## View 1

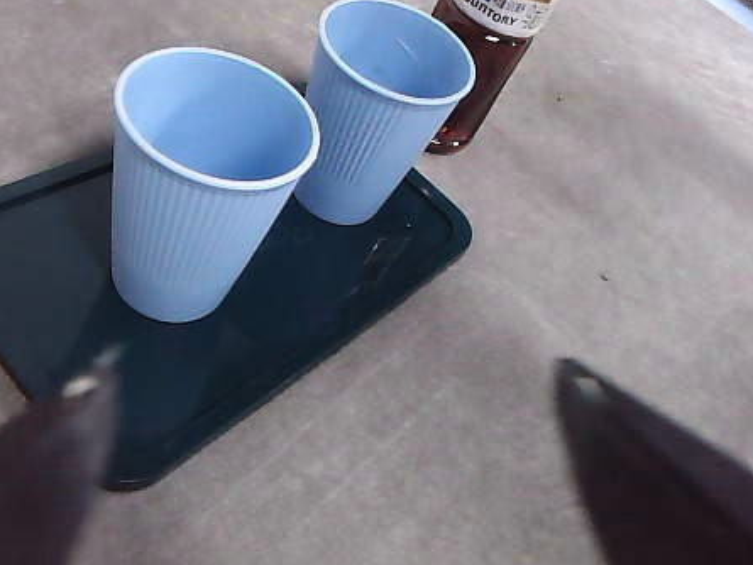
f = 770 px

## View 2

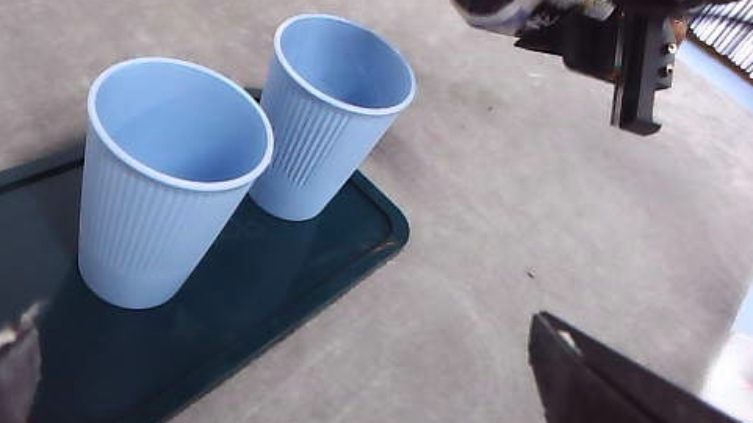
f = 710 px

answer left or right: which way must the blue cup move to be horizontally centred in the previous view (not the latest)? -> right
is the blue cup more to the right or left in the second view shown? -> left
